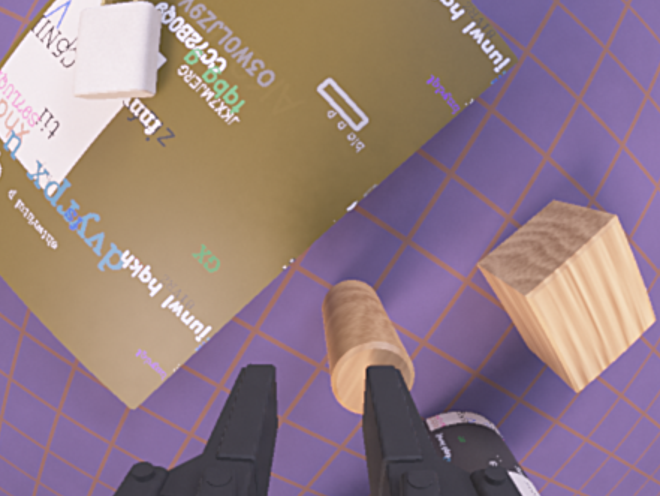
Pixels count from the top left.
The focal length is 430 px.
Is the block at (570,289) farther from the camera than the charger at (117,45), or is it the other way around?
the block
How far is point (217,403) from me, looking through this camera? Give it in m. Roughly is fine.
0.20 m
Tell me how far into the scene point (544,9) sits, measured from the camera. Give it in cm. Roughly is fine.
17 cm
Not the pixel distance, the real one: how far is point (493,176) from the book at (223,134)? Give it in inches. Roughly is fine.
5 in
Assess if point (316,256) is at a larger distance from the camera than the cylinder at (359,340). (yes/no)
yes
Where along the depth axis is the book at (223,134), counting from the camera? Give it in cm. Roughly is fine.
14 cm
